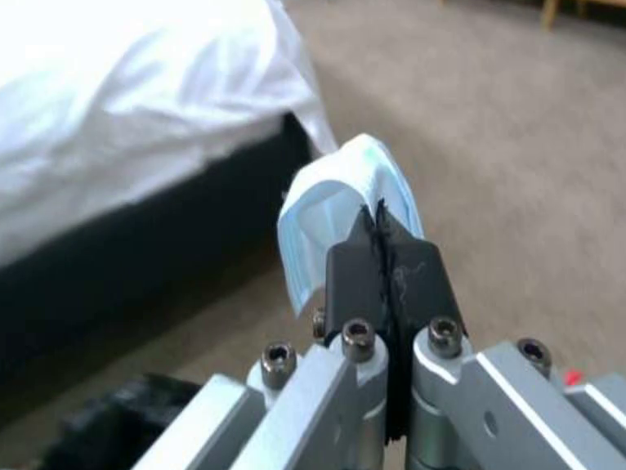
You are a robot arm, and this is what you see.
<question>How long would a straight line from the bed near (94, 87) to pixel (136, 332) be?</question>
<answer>~0.537m</answer>
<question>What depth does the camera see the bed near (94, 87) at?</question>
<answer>~0.706m</answer>
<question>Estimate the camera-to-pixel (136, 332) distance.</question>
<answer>~1.074m</answer>
